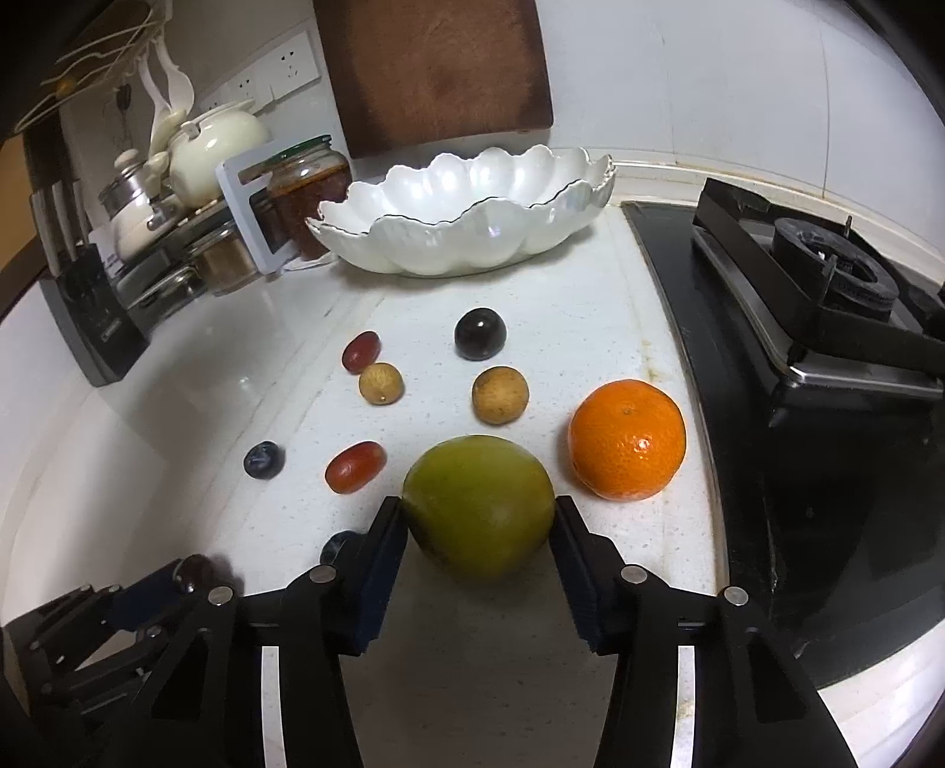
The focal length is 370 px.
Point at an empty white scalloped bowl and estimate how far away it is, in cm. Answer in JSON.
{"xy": [467, 213], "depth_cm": 19.3}
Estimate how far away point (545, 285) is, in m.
0.25
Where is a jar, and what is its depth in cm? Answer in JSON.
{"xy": [308, 178], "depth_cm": 30.6}
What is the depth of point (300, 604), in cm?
6.3
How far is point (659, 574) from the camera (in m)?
0.11
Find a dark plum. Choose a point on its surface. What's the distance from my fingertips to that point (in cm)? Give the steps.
Where the fingertips would meet: pixel (481, 506), depth ≈ 12.9 cm
Dark plum: pixel (480, 334), depth ≈ 18.9 cm
Forward = object depth - fingertip depth = 18.9 - 12.9 = 6.0 cm
Right of the fingertips ≈ 0.0 cm
Down from the fingertips ≈ -7.4 cm
Distance = √(forward² + right² + down²) = √(6.0² + 0.0² + (-7.4)²) = 9.5 cm
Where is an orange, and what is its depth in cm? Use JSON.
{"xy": [628, 441], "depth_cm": 11.2}
